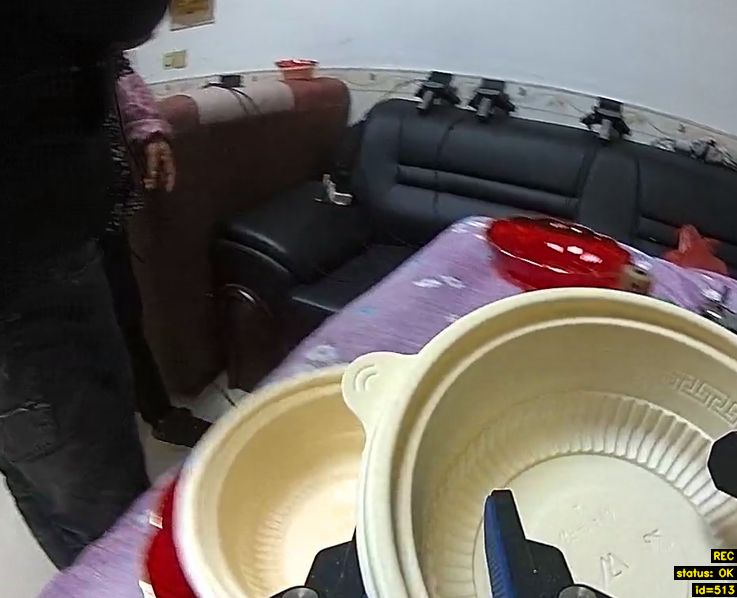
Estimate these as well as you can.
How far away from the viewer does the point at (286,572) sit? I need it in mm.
184 millimeters.

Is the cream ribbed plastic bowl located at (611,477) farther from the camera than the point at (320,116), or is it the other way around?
The point at (320,116).

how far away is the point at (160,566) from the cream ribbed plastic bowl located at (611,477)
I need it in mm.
207 millimeters.

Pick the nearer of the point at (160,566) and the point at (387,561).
The point at (387,561).

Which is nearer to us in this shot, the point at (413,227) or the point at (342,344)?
The point at (342,344).

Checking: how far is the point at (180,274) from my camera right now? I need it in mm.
1326 millimeters.

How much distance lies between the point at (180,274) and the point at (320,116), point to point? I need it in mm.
776 millimeters.

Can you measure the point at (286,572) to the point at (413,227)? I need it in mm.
1468 millimeters.

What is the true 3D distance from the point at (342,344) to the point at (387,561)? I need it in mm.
354 millimeters.

